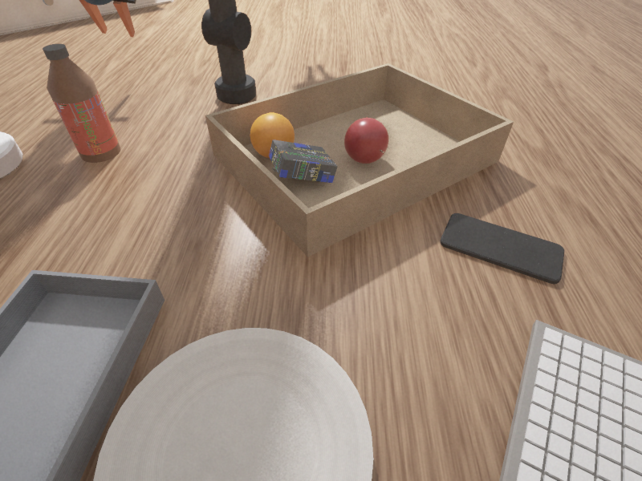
The range from the camera to the bottle at (80,107) is 23.9 in.
Between point (3,437) and the phone at (504,248), the greater distance from the camera belongs to the phone at (504,248).
The depth of the box at (302,161) is 22.7 in.
From the lens, point (400,193) is about 22.0 in away.
The straight-line distance between the bottle at (80,107) and point (309,170) is 14.6 in.
The distance from the camera to point (27,264) is 19.9 in.
Between point (623,474) and point (270,111), the one closer to the camera is point (623,474).
The direct distance between the phone at (504,248) and the box at (302,161) works out to 12.0 in.
